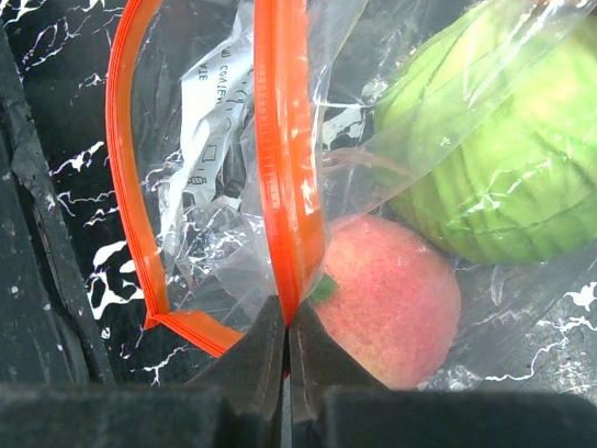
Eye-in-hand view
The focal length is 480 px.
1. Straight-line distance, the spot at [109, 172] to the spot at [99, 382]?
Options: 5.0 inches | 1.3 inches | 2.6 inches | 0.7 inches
5.0 inches
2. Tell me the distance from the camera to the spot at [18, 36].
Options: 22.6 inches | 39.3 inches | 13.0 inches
13.0 inches
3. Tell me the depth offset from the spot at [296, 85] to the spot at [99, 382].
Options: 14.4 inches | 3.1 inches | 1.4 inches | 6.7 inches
6.7 inches
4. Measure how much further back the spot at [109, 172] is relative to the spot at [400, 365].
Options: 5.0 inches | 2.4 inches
5.0 inches
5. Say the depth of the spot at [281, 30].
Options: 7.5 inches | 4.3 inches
4.3 inches
